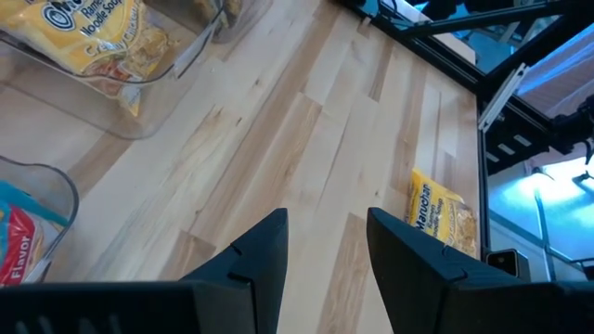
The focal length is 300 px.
fingertips—the lone packet located at (445,218) distance? A rough figure will do. Reply in plain English.
Approximately 14 in.
